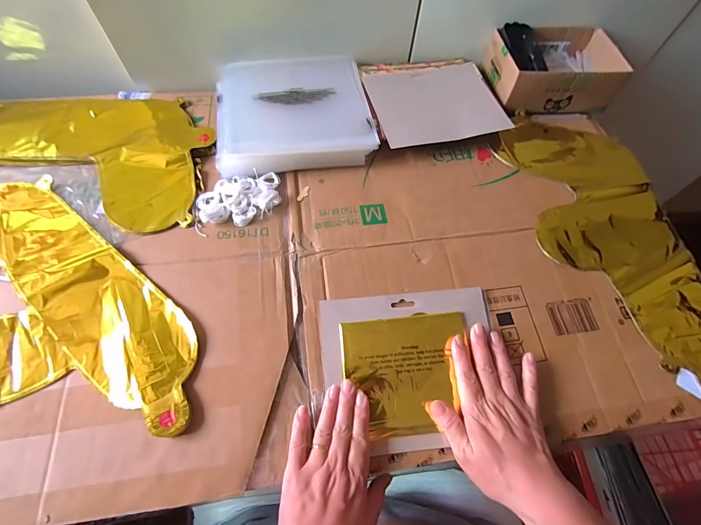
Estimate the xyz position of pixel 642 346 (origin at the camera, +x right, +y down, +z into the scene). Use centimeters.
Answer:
(34.4, 9.9, 40.6)

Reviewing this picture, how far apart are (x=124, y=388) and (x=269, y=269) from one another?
0.631 ft

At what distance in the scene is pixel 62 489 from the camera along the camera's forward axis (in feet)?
1.05

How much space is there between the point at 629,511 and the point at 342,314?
0.55m

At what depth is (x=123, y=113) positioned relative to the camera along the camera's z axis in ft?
1.81

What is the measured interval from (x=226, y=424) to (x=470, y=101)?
0.55m

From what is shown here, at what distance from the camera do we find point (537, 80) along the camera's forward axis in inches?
20.46

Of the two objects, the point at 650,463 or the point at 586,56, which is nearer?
the point at 586,56

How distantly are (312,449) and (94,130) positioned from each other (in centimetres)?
55.0

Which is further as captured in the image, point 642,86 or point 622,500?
point 642,86

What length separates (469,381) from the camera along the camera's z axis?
1.178 ft

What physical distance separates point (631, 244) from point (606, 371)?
0.586 ft

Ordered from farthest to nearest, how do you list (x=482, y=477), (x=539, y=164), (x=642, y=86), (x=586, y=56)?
(x=642, y=86) → (x=586, y=56) → (x=539, y=164) → (x=482, y=477)

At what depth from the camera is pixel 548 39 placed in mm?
581

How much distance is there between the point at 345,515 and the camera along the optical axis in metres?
0.30

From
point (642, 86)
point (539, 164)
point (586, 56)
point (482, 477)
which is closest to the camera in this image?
point (482, 477)

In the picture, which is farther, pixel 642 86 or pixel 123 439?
pixel 642 86

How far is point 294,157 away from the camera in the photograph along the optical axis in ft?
1.60

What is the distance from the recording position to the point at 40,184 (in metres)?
0.46

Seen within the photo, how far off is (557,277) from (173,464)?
18.72 inches

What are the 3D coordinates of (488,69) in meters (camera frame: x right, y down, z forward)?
(0.240, -0.336, 0.600)

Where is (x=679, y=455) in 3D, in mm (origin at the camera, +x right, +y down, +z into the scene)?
(687, 404, 721)

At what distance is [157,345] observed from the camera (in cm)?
37.4
